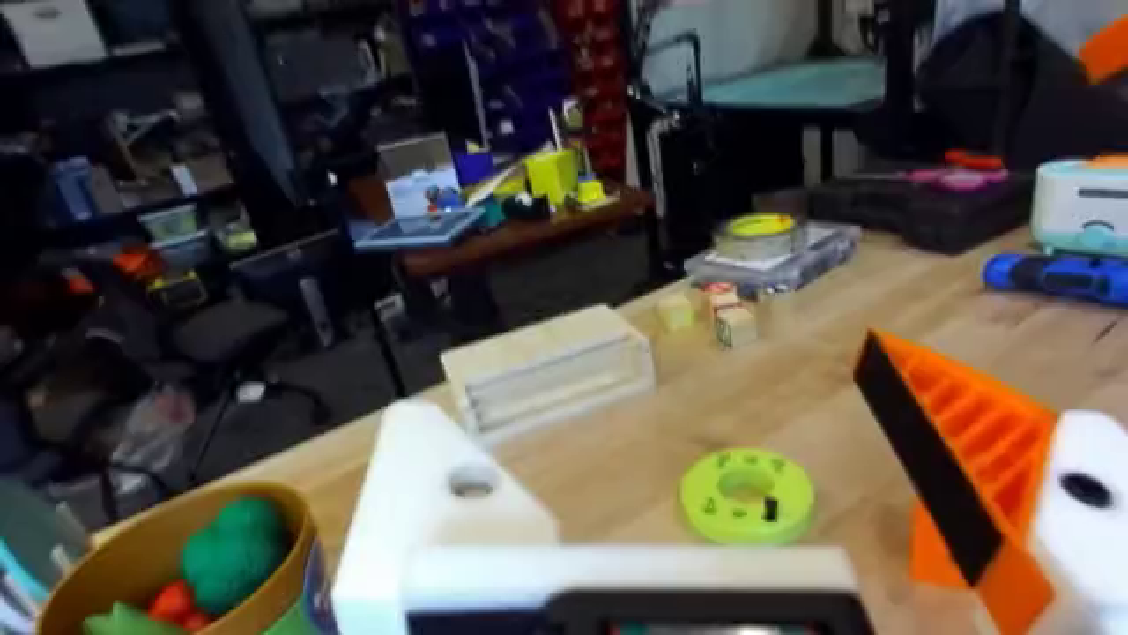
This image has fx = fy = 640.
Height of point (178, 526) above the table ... 89 mm
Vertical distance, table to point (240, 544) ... 95 mm
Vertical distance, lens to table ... 322 mm
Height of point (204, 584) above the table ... 84 mm
